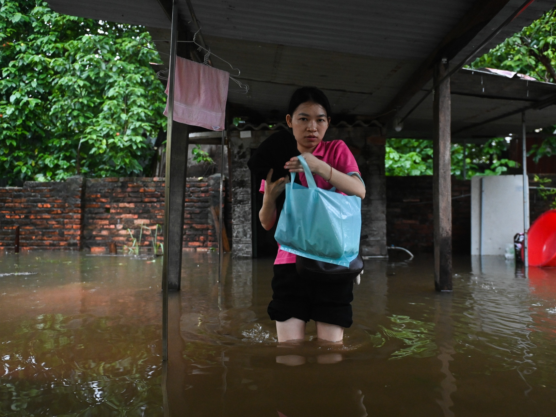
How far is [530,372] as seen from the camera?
194 cm

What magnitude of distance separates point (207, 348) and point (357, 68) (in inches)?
152

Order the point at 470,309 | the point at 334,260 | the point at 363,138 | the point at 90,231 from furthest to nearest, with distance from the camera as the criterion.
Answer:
the point at 90,231
the point at 363,138
the point at 470,309
the point at 334,260

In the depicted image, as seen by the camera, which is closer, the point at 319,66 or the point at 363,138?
the point at 319,66

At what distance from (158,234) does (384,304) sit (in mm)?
6542

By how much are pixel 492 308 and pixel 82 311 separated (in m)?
3.33

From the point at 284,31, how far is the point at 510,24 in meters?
2.03

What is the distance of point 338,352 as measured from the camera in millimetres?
2099

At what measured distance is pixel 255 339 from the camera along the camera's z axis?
8.45ft

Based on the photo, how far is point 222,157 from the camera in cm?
441

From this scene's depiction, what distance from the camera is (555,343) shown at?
244 cm

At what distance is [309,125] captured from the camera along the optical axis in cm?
184

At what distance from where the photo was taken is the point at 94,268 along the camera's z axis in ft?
20.5

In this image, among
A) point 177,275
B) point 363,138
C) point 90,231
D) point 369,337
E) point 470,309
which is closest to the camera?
point 369,337

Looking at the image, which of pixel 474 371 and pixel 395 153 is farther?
pixel 395 153

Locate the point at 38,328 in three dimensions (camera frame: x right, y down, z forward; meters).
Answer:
(-1.59, 0.79, 2.85)

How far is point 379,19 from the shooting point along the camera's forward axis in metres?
3.71

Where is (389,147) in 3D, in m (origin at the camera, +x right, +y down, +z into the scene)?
(3.06, -1.67, 11.58)

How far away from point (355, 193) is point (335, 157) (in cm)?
21

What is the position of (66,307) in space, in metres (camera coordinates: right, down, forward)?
(-1.75, 0.82, 3.53)

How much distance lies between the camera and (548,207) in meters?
8.69

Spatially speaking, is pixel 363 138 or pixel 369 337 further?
pixel 363 138

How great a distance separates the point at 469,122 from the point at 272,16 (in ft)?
16.5
